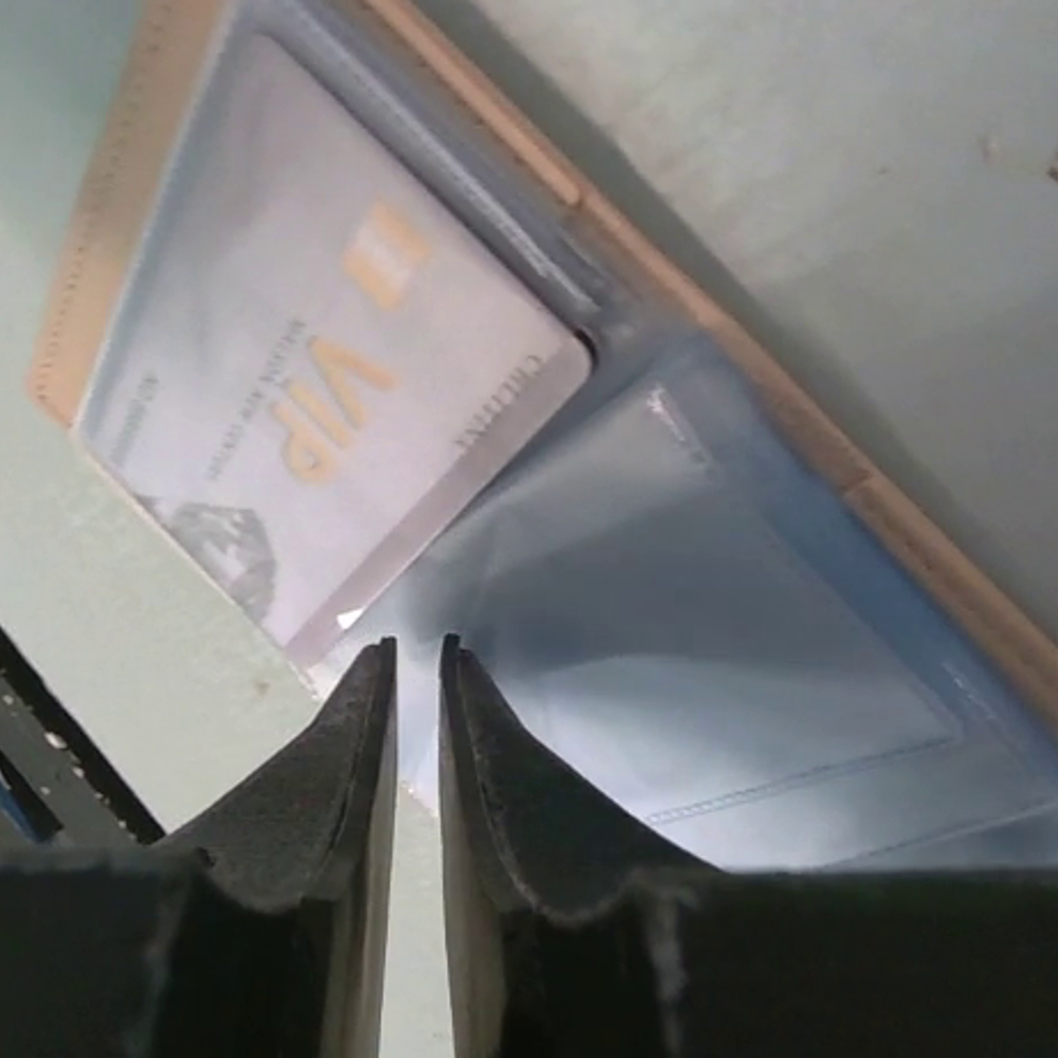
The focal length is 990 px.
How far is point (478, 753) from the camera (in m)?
0.099
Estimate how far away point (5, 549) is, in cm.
23.4
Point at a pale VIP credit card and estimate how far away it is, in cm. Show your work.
Position in the image: (333, 368)
Opposite edges: (153, 219), (453, 516)
Span in the image = sqrt((453 - 153)**2 + (516 - 219)**2) = 422 px
Actual span ~ 5.8 cm
Distance from the camera = focal length * actual span / span in the image = 990 * 5.8 / 422 = 13.6 cm
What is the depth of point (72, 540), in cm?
21.5
